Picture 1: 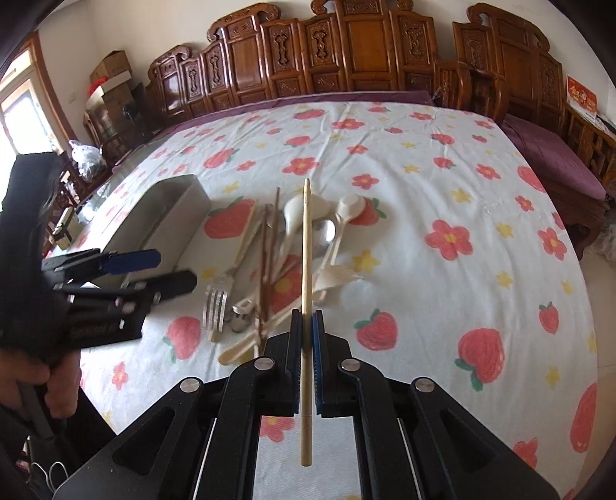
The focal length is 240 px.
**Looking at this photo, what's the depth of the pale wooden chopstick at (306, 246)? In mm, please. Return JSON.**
{"value_mm": 153}

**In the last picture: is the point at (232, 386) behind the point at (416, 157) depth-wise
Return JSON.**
{"value": false}

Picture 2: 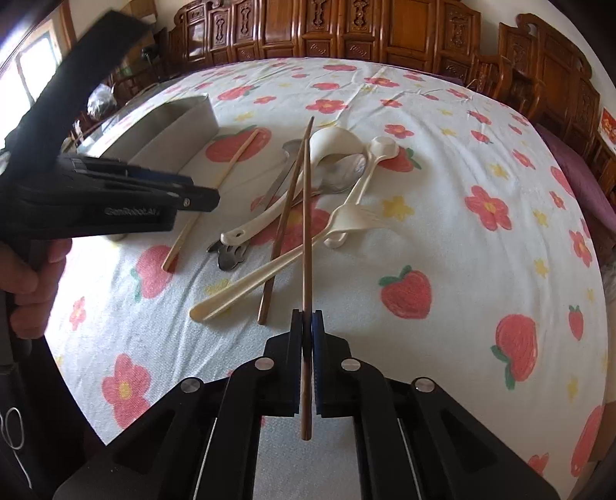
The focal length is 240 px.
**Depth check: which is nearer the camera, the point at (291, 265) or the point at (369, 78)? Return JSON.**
{"value": "point at (291, 265)"}

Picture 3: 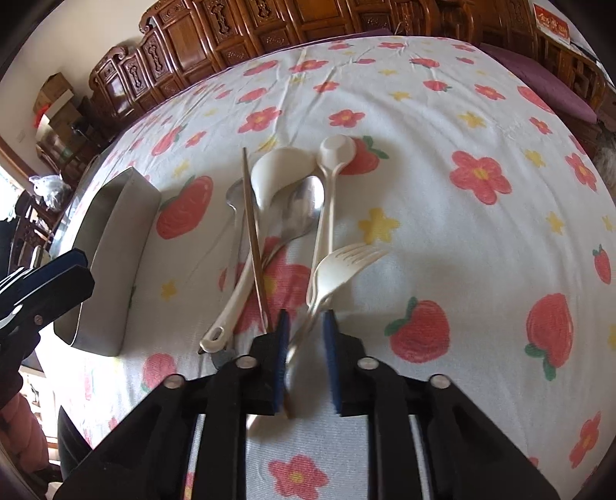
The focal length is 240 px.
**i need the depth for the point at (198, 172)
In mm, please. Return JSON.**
{"value_mm": 237}

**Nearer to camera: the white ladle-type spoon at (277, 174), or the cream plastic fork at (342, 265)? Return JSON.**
{"value": "cream plastic fork"}

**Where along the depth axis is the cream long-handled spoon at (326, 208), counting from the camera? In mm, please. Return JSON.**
{"value_mm": 150}

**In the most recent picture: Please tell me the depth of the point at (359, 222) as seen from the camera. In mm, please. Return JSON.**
{"value_mm": 151}

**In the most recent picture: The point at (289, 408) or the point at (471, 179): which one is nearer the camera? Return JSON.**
{"value": "point at (289, 408)"}

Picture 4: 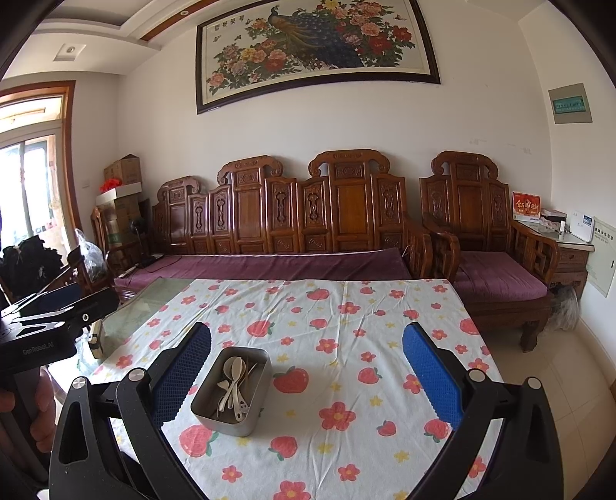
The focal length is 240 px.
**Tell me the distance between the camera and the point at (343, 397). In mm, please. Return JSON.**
{"value_mm": 420}

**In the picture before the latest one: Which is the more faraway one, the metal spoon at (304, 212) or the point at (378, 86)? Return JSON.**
{"value": "point at (378, 86)"}

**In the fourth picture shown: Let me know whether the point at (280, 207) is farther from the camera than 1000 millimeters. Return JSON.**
{"value": true}

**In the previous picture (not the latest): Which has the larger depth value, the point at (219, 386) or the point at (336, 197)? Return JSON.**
{"value": "point at (336, 197)"}

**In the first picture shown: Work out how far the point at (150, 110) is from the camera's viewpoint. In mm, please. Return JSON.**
{"value_mm": 1395}

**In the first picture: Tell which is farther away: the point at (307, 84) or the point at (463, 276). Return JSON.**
{"value": "point at (307, 84)"}

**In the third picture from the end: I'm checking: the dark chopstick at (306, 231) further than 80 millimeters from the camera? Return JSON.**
{"value": true}

